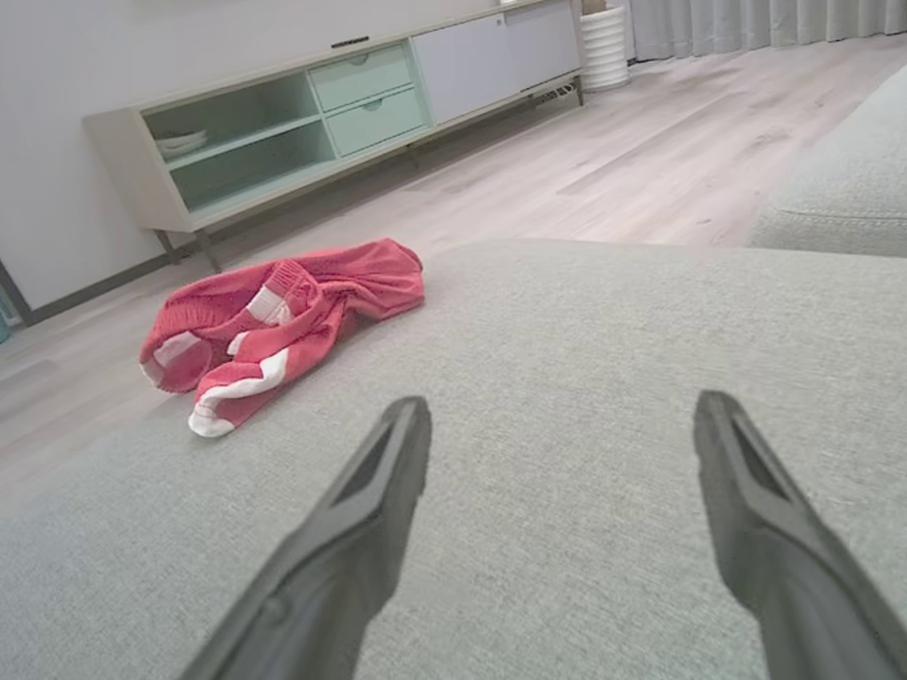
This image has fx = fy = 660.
Query: How much does the red garment at (248, 328) measure along its longest side, in centimetres?
Result: At its longest, the red garment at (248, 328) measures roughly 19 centimeters.
